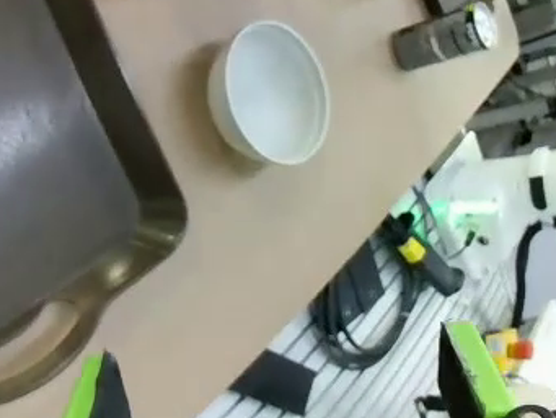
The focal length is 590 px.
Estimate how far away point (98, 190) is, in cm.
39.7
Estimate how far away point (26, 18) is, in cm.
37.2
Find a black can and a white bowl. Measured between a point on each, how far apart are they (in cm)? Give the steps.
Black can: at (463, 33), depth ≈ 58.2 cm
White bowl: at (268, 84), depth ≈ 49.5 cm
Offset across the image ≈ 21.9 cm
Depth offset = 58.2 - 49.5 = 8.7 cm
Total distance = √(offset across the image² + depth offset²) = √(21.9² + 8.7²) = 23.6 cm
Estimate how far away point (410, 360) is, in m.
0.848
